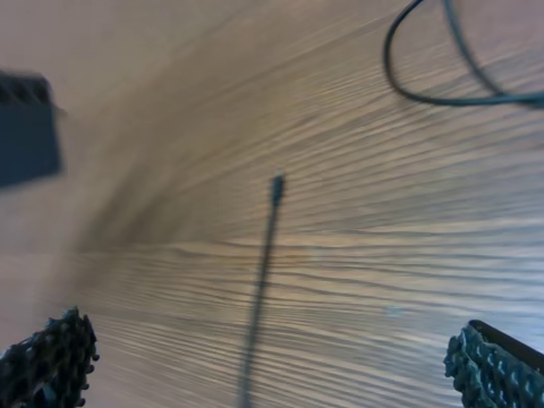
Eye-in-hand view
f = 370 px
Q1. Tell me the distance from the viewpoint to the spot at pixel column 79, row 298.
A1. 46.3 cm

Q2. Which sits further from the lens, the spot at pixel column 31, row 305 or the spot at pixel column 176, row 355?
A2. The spot at pixel column 31, row 305

Q3. Compute the norm of the vector from the spot at pixel column 176, row 355 to the spot at pixel column 504, row 183.
A3. 27.8 cm

